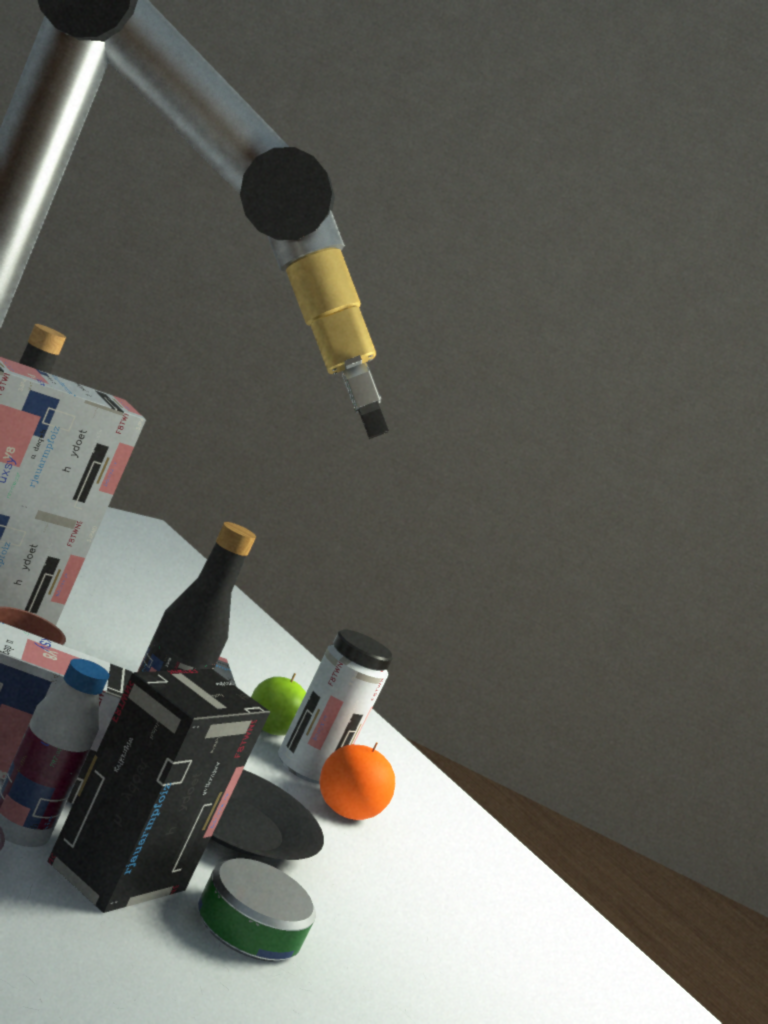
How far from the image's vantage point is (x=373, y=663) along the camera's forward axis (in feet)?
4.189

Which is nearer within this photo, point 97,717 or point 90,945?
point 90,945

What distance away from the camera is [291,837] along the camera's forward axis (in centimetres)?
114.2

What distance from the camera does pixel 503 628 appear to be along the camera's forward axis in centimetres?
352.8

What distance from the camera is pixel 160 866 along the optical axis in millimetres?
950

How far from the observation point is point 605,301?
3384 mm

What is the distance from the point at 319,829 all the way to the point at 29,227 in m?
0.665

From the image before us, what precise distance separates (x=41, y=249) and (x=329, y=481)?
1000mm

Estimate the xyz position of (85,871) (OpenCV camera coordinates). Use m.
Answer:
(-0.212, 0.255, 0.930)

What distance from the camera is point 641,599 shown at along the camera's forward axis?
11.398 feet

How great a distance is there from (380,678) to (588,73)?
245.2cm

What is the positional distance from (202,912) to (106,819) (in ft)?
0.354

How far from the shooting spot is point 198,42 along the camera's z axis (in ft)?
11.219

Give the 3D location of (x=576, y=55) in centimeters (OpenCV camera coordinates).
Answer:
(48.7, -115.5, 331.3)

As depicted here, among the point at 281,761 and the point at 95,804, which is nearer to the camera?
the point at 95,804

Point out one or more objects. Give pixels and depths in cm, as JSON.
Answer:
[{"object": "can", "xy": [256, 910], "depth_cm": 94.6}, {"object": "jar", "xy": [335, 703], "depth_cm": 128.0}]

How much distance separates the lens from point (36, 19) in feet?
11.356
